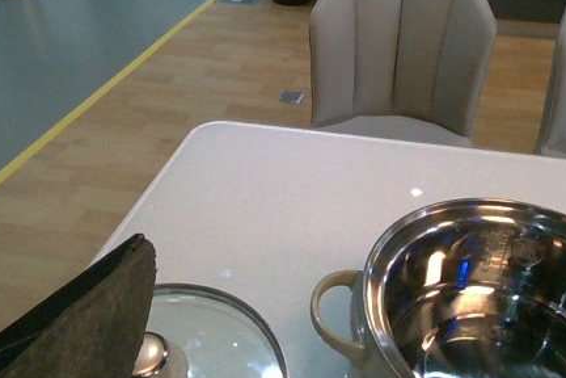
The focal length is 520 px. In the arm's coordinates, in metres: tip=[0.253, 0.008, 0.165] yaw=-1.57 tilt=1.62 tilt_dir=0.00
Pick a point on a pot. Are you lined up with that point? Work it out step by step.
Pot: pixel (471, 352)
Where the gripper would land if it went straight down: below the picture
Error right in the picture ~ 0.133 m
Error up in the picture ~ 0.238 m
Picture right, in the arm's axes = (cos(yaw), sin(yaw)) = (cos(-1.57), sin(-1.57)) = (0.001, -1.000)
Picture up, in the arm's axes = (-sin(yaw), cos(yaw)) = (1.000, 0.001)
Move = error right * picture right + error up * picture up = 0.133 * (0.001, -1.000) + 0.238 * (1.000, 0.001) = (0.238, -0.133) m
Goal = tip + move = (0.253, 0.008) + (0.238, -0.133) = (0.491, -0.125) m
Distance to move = sqrt(0.238**2 + (-0.133)**2) = 0.273 m
Lined up (within 0.02 m)? 0.273 >= 0.02, so no
